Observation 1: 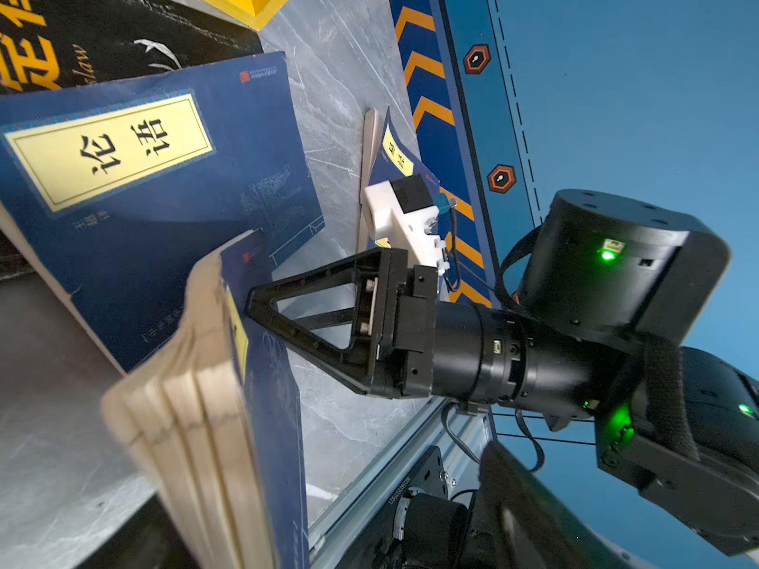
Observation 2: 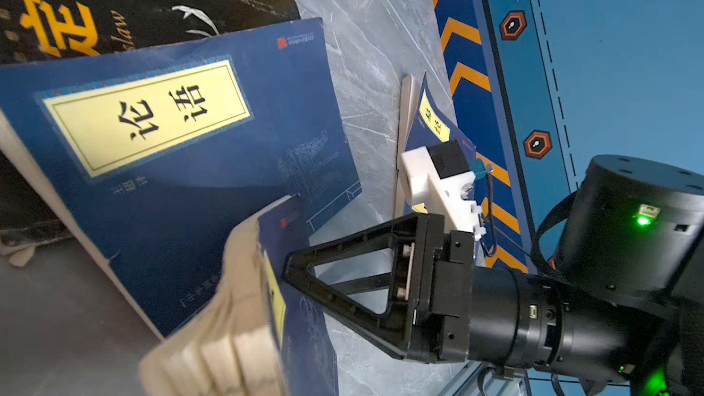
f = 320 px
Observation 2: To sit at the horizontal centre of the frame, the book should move right.
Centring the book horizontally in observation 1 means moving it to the right.
